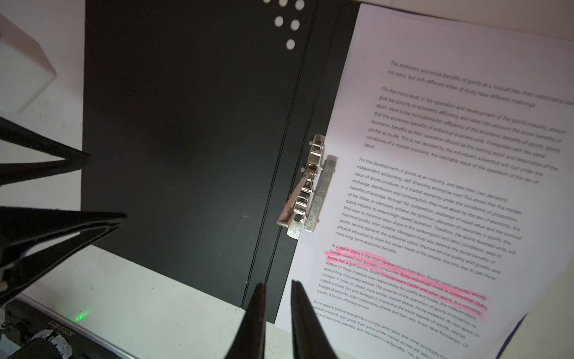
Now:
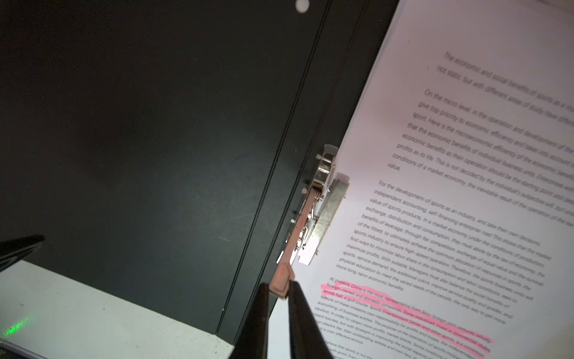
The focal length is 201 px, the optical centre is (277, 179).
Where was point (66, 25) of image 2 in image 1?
[143, 76]
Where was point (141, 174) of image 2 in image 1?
[185, 170]
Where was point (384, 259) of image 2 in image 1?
[375, 224]
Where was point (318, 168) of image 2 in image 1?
[311, 152]
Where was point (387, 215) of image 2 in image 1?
[370, 186]
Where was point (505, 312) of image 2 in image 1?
[493, 269]
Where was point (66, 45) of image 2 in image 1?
[142, 88]
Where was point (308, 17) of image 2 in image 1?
[295, 50]
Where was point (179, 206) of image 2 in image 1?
[212, 192]
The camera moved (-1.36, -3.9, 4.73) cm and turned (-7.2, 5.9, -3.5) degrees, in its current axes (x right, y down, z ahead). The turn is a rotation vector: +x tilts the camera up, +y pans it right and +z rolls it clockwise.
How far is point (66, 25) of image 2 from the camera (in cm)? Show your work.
Same point in image 1: (143, 76)
Lens distortion: small, but non-square pixels can throw off triangulation
Depth by eye: about 13.2 cm
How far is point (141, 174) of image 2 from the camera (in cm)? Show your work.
Same point in image 1: (185, 170)
Lens distortion: small
With the camera's turn undone = (185, 170) rotated by (7.2, -5.9, 3.5) degrees = (158, 136)
Shift in y = 136 - 174 = -38 px
Pixels from centre = 136 - 179 = -43 px
Depth = (focal length * move down - pixels from centre * move ahead) / shift = (201 * (-3.9) - (-43) * 4.73) / (-38) = (-783.9 - (-203.39)) / (-38) = -580.51 / (-38) = 15.3 cm
